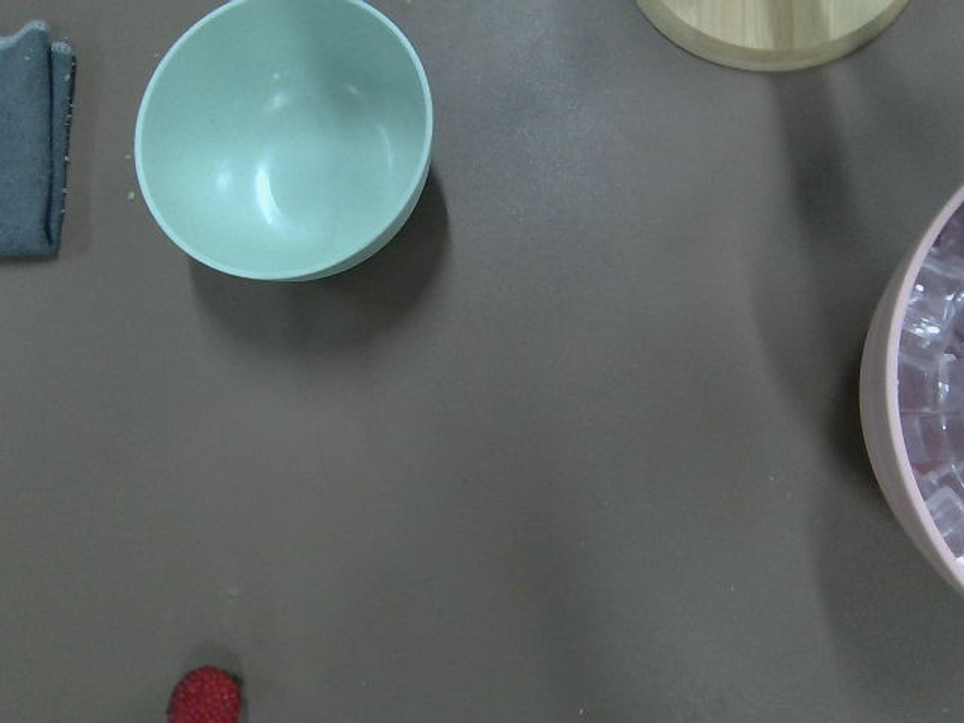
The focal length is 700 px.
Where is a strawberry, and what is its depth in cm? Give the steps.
Pixel: (205, 696)
Edges: (172, 694), (240, 694)
Span in the image = 240 − 172 = 68 px
Actual span ≈ 2.9 cm
Depth = focal length × actual span ÷ span in the image = 700 × 2.9 ÷ 68 = 29.9 cm
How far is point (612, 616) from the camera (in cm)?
31.5
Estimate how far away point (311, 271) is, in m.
0.292
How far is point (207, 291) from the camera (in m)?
0.356
